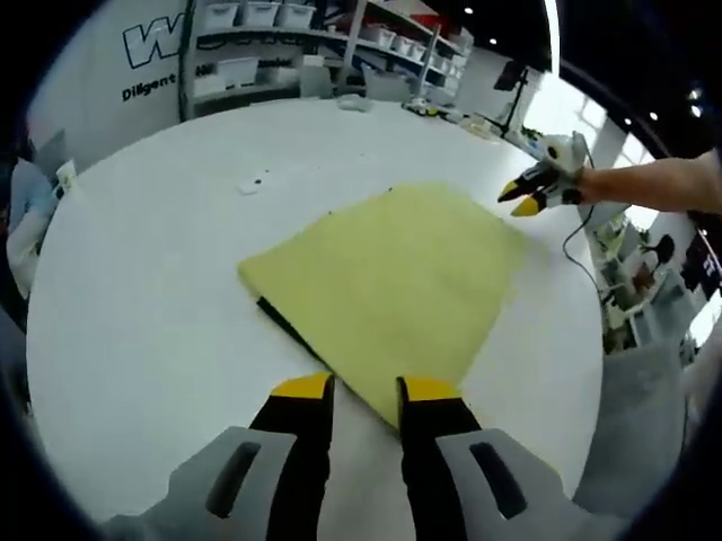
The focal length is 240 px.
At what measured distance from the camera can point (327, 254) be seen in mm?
237

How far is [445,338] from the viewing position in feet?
0.659

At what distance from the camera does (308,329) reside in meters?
0.179

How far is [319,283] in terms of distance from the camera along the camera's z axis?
21.2cm

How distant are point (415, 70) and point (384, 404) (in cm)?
442.3

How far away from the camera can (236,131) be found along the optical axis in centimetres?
44.8

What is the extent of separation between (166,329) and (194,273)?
0.064 meters

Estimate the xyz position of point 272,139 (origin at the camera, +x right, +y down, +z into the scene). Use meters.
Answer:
(-0.200, -0.280, 0.432)

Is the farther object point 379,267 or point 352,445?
point 379,267

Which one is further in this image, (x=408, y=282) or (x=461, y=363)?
(x=408, y=282)

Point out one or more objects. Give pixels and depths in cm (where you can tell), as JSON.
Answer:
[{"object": "white tabletop", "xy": [135, 304]}, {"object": "folded yellow garment", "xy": [389, 287], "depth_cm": 22.5}]

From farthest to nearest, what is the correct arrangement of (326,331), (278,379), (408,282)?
(408,282)
(326,331)
(278,379)

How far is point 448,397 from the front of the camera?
0.281 feet

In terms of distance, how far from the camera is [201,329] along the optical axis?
0.158m

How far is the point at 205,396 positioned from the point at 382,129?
738 mm

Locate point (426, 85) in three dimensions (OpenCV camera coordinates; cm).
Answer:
(97.5, -293.9, 289.0)

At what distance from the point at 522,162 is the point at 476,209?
986 mm

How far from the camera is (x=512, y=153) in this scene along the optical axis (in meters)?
1.066
